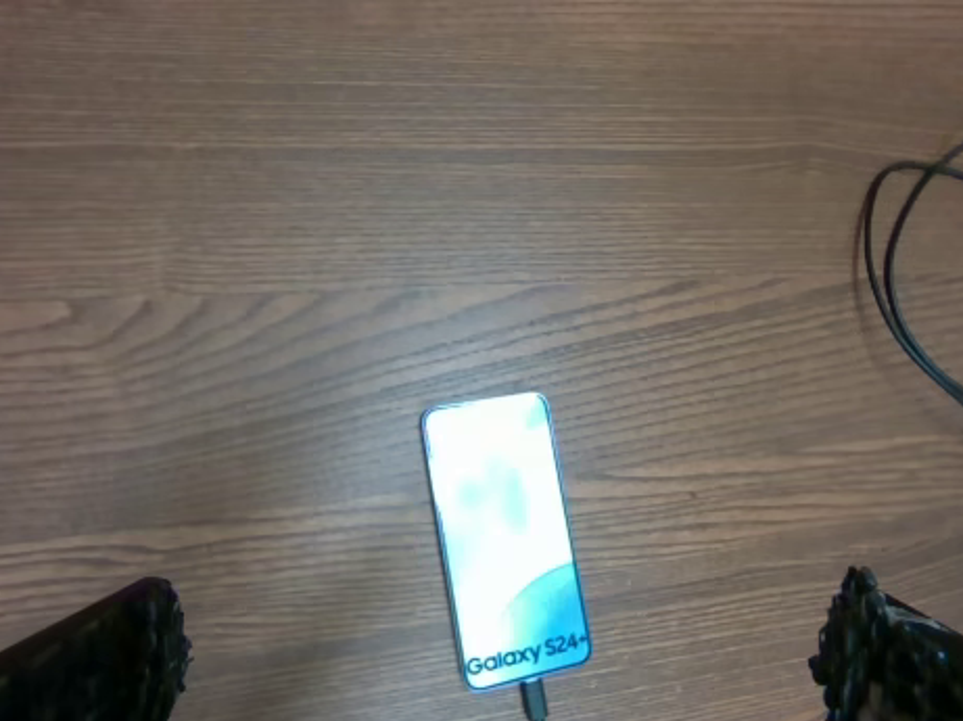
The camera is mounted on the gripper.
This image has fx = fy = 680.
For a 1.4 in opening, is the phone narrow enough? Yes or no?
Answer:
No.
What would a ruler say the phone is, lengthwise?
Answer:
6.2 in.
